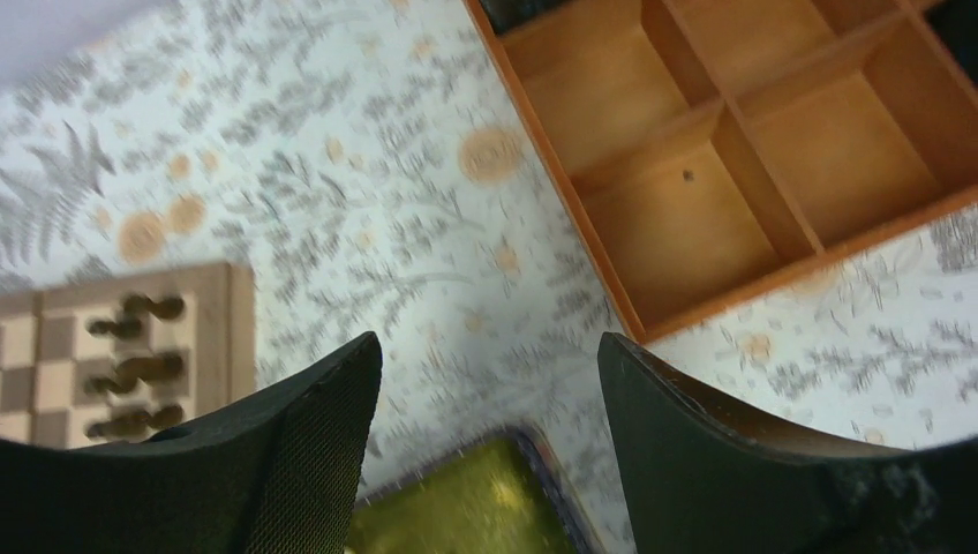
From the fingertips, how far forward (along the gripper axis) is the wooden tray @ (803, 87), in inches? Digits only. 6.1
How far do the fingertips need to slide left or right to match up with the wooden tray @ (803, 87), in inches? 6.2 right
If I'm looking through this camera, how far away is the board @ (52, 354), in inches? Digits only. 12.8
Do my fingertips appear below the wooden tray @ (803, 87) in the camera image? yes
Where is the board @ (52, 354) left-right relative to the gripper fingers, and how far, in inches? 11.5 left
